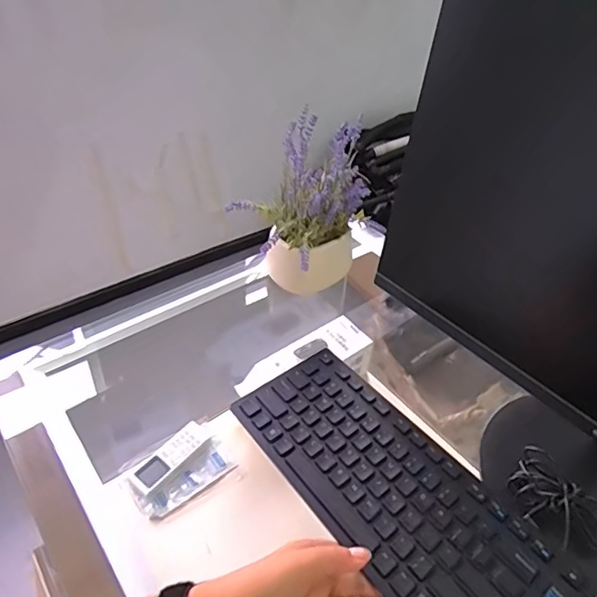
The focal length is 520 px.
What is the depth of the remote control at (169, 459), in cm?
79.4
